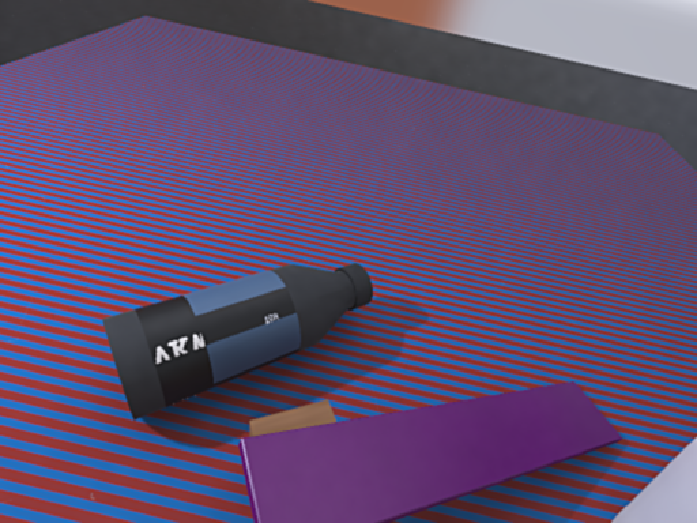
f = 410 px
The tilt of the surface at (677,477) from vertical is 8°.
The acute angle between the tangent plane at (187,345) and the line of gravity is 53°.
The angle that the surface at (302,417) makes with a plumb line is 90°.
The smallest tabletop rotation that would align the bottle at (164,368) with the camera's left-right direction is 33°.
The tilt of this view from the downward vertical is 49°.
